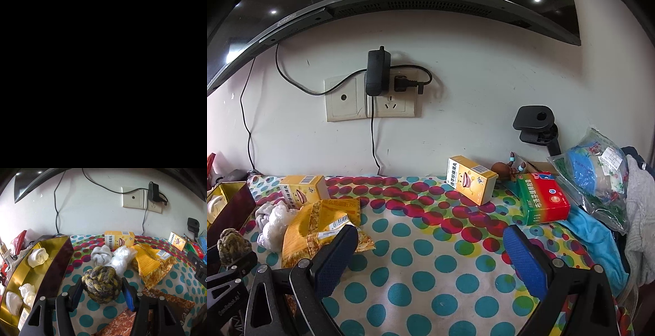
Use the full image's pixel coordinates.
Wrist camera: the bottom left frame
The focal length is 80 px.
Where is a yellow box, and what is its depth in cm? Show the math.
Position in the image: (119, 239)
Opposite edges: (104, 239), (134, 240)
Apparent size = sqrt((134 - 104)^2 + (240 - 239)^2) = 30 px
Actual size ≈ 8.6 cm
Depth = focal length * actual size / apparent size = 80 * 8.6 / 30 = 22.9 cm
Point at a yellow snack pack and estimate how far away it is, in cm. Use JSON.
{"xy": [151, 261], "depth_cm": 13.5}
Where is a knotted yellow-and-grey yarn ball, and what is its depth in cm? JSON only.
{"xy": [102, 284], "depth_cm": 8.6}
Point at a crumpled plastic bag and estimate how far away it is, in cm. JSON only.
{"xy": [122, 258], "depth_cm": 15.1}
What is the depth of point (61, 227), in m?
0.333
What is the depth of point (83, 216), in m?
0.291
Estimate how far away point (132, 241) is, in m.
0.211
